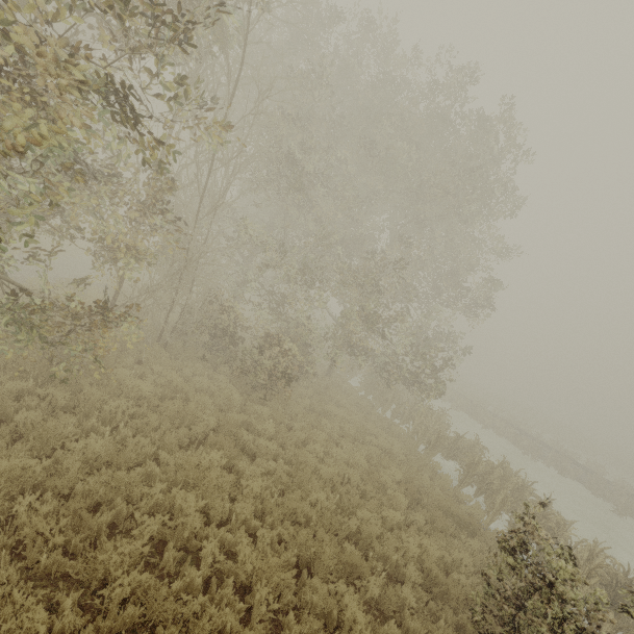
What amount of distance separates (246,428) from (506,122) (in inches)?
561

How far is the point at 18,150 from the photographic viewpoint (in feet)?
9.00

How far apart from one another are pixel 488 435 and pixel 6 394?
31.9 m

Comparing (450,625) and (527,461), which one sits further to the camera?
(527,461)

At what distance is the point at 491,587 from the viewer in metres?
5.76

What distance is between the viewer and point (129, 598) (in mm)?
4368

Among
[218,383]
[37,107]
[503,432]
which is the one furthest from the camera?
[503,432]

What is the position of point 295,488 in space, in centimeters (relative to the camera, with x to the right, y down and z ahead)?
(-54, 421, 808)

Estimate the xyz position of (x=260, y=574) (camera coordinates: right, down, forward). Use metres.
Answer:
(-0.86, 3.93, 5.02)

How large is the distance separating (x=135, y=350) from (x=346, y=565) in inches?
330

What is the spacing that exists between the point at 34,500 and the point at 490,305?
1895 centimetres

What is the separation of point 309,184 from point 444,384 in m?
10.8

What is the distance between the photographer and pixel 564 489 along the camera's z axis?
23542mm

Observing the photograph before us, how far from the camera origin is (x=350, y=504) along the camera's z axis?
8308 millimetres

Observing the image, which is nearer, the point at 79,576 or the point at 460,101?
the point at 79,576

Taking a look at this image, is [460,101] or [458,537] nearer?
[458,537]

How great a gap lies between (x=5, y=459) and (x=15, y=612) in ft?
7.18

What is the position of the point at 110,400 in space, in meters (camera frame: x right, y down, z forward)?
(-4.53, 1.84, 7.24)

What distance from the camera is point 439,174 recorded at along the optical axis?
1245 centimetres

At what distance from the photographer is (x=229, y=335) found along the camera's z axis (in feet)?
43.0

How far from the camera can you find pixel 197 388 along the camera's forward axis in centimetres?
1042

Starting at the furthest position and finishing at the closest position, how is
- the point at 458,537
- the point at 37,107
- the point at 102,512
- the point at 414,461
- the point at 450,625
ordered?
the point at 414,461
the point at 458,537
the point at 450,625
the point at 102,512
the point at 37,107

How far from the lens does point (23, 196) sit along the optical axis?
3713mm
